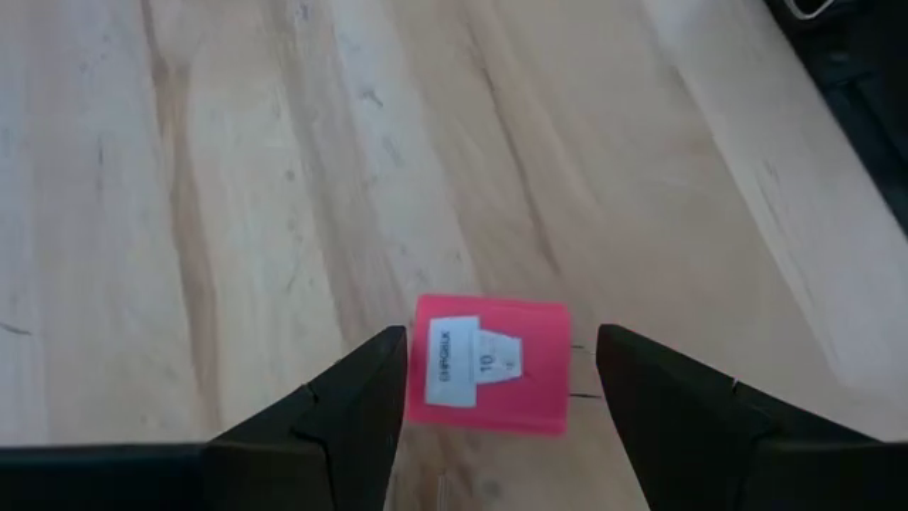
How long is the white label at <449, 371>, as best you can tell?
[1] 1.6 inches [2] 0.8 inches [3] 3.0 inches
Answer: 2
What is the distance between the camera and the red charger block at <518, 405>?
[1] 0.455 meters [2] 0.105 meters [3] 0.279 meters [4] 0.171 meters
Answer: 2
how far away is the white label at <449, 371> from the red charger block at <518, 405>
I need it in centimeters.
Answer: 1.8 centimeters
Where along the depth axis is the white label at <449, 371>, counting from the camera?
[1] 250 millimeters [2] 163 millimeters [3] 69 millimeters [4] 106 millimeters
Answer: 4
